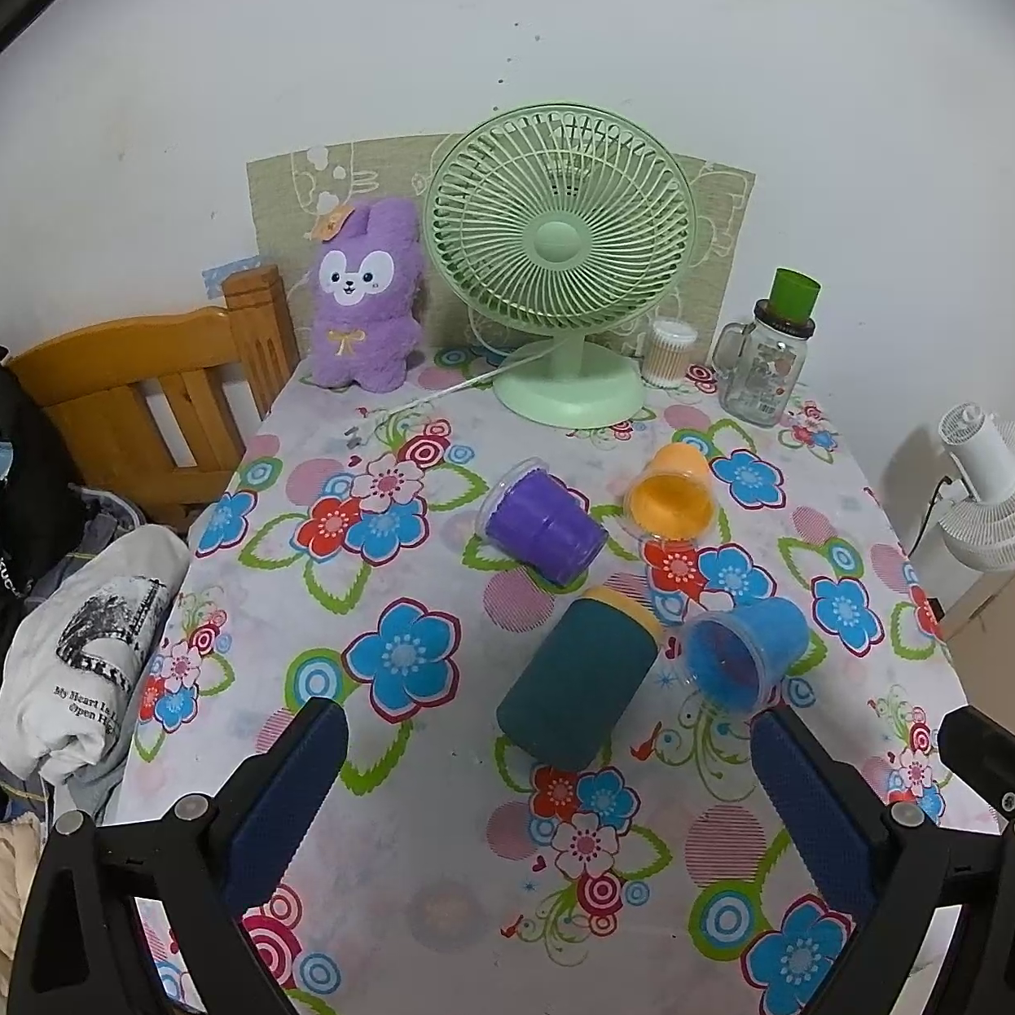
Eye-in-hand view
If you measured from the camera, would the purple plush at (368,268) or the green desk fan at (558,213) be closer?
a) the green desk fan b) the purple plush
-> a
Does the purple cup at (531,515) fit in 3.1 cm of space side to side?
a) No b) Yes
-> a
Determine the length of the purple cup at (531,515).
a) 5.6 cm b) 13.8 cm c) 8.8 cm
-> c
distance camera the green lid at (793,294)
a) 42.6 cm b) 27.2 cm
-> a
